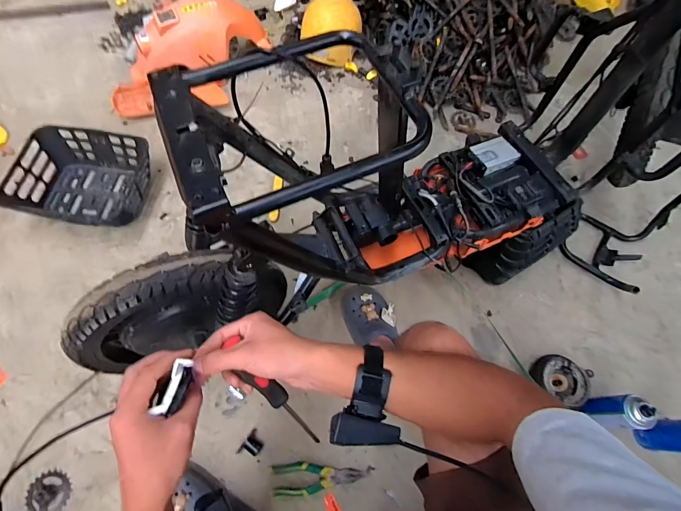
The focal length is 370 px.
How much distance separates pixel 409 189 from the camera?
74.5 centimetres

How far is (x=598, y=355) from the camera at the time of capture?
935 millimetres

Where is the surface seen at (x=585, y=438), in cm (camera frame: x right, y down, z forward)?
(20.2, 15.1, 30.4)

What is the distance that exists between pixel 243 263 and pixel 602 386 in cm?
94.6

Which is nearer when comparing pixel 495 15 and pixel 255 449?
pixel 255 449

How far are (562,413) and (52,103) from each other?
154.5 cm

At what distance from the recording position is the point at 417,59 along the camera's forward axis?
1217 mm

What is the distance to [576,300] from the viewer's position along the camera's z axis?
1.006 m

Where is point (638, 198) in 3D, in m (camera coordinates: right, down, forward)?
(0.925, -0.175, 1.142)

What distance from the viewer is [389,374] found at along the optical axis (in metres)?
0.384

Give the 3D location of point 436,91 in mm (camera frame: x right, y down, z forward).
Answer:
(316, -538, 1211)

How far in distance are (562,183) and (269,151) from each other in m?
0.611

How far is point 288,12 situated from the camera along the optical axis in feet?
4.551

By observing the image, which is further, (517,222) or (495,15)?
(495,15)

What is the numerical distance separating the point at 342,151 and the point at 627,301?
899 millimetres

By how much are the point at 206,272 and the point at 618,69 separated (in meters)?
0.779

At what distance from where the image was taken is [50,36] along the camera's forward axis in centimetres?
131.9

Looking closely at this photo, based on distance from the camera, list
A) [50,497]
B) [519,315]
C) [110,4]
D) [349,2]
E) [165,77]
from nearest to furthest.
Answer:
[165,77] < [50,497] < [519,315] < [349,2] < [110,4]

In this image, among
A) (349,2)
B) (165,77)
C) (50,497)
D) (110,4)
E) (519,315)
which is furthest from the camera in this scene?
(110,4)

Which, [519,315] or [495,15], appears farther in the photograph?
[495,15]

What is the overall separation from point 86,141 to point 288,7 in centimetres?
87.9

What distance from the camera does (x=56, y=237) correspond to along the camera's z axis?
99.0 centimetres

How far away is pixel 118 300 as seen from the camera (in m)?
0.536
